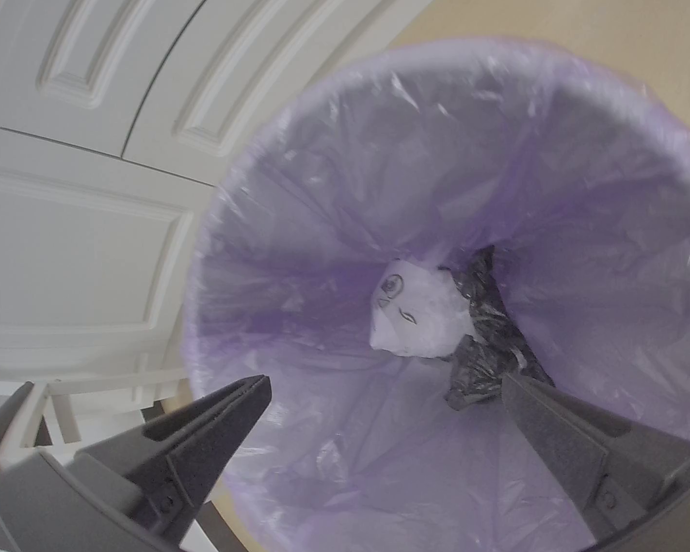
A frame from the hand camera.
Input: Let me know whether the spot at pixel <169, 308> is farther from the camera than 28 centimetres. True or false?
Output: true
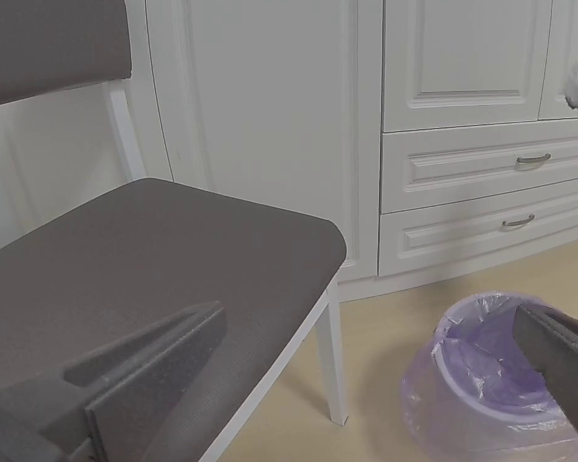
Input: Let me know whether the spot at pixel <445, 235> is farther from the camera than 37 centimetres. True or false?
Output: true
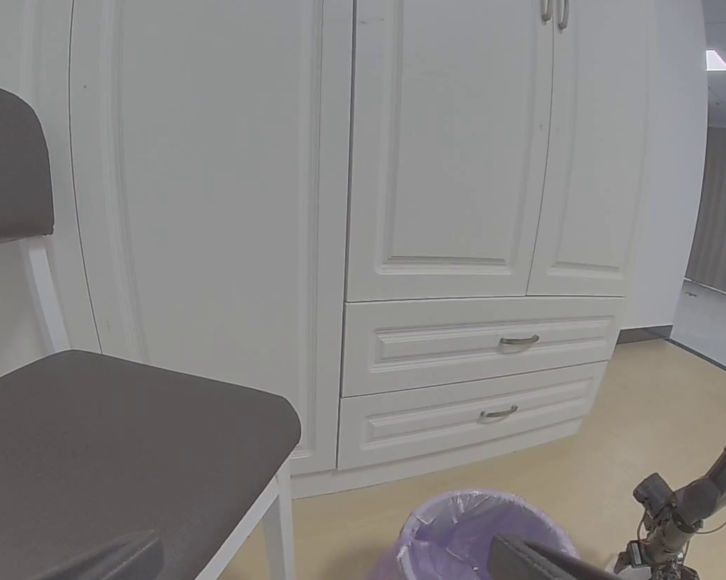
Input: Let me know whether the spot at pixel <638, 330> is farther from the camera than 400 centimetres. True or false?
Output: false
